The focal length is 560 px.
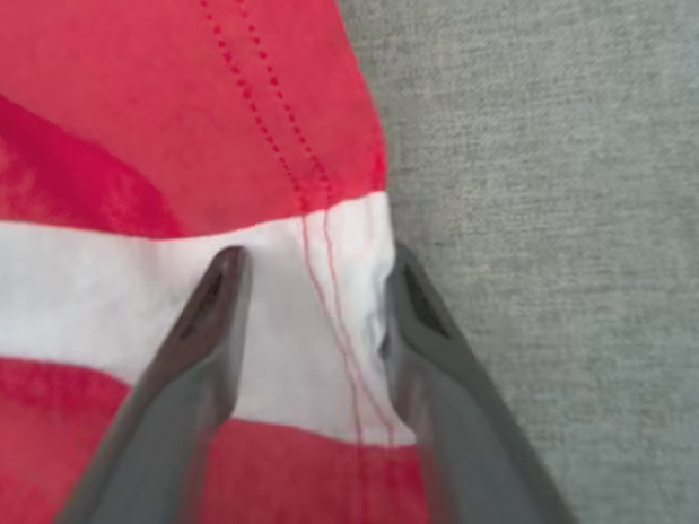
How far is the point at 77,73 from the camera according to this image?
9.2 cm

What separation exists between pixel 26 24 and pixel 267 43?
4.3 centimetres

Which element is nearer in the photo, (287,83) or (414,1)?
(287,83)

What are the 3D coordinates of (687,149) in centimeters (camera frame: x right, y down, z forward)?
(5.9, -2.0, 10.2)

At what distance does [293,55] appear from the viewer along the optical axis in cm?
9.5

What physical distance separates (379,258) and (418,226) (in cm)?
1.3

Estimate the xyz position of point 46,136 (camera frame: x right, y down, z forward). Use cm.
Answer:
(-6.0, -2.5, 10.3)

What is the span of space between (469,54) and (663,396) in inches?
2.77

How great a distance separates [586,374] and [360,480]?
4.2 centimetres

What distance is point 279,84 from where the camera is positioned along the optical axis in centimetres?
9.5

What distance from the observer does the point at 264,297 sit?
0.337ft

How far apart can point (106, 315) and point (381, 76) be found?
73mm

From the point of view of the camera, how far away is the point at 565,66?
0.356 ft

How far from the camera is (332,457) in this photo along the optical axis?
0.10m

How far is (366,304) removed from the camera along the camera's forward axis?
0.327ft

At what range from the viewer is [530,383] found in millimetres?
101

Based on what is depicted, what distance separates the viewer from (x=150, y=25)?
91mm

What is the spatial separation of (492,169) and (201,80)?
0.185 ft

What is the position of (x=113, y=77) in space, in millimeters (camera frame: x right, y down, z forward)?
(-42, -33, 92)
